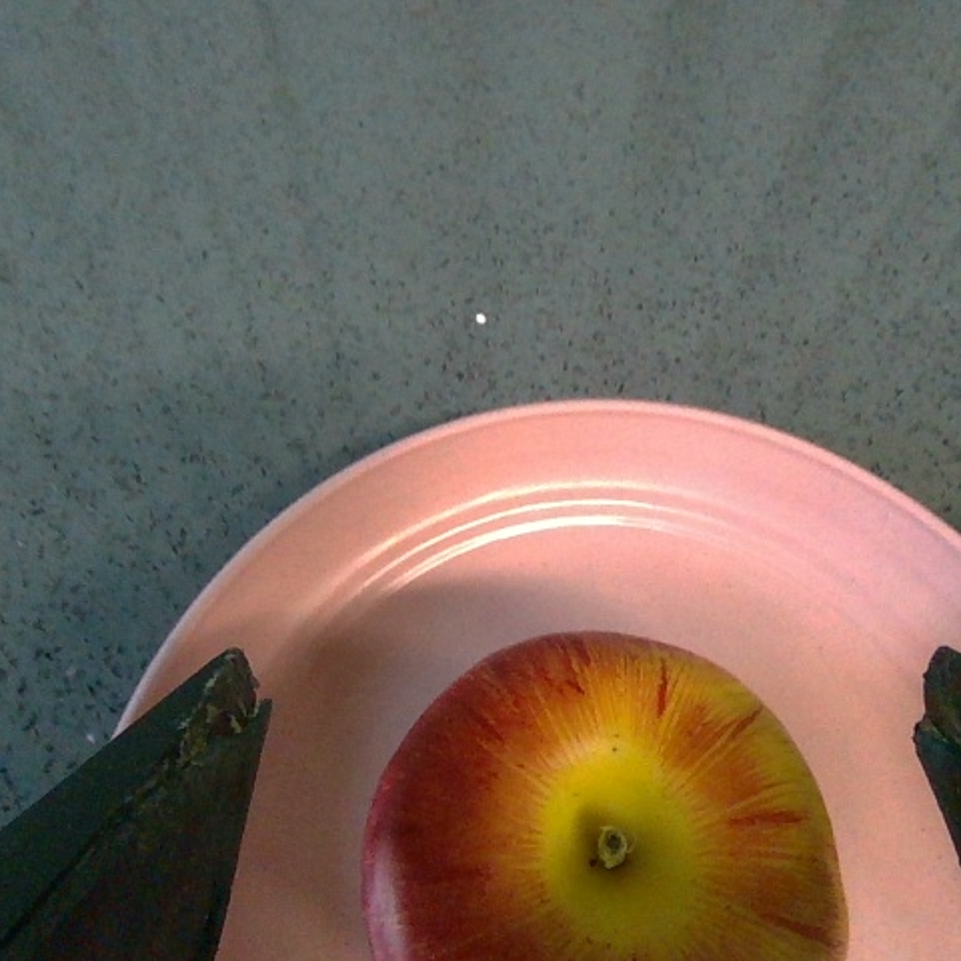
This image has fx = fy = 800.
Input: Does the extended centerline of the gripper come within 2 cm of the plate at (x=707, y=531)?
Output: no
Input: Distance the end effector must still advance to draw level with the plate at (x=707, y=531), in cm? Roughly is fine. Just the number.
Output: 9
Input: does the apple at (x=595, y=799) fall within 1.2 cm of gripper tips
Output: no
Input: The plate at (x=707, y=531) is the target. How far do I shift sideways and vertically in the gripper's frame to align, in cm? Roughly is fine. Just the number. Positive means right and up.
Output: 4, -4
